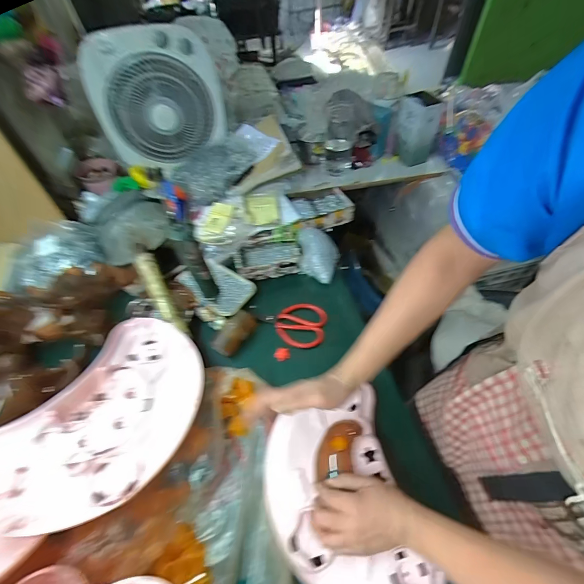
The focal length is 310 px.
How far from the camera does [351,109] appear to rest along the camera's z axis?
84.2 centimetres

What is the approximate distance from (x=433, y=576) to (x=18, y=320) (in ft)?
2.850

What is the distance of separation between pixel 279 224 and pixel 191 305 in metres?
0.298

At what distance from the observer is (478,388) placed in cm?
45.6

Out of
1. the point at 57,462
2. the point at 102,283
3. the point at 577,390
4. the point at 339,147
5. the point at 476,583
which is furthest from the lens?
the point at 339,147

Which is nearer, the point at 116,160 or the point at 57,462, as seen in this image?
the point at 57,462

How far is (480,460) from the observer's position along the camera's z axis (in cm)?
48.0

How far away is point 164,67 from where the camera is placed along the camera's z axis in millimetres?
799

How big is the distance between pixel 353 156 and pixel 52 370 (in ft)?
3.094

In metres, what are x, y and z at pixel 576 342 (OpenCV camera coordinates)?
(0.188, 0.033, 0.208)

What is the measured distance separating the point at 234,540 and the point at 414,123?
3.356 feet

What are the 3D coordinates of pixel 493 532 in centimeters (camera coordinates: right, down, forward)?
(32.3, 38.6, 50.5)

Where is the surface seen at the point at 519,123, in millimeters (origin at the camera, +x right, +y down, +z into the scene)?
(171, -127, 237)

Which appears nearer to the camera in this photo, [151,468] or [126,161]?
[151,468]

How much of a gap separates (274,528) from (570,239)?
0.508 m

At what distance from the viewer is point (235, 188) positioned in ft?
2.807

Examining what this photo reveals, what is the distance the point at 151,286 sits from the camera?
2.178 ft

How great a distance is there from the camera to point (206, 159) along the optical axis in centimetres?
90.9

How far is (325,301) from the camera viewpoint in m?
0.762

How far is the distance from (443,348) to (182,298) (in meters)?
0.702

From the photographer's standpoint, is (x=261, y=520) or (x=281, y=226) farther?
(x=281, y=226)

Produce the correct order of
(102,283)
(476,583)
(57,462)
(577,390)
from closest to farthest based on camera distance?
1. (577,390)
2. (476,583)
3. (57,462)
4. (102,283)

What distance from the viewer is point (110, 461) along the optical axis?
44.8 centimetres
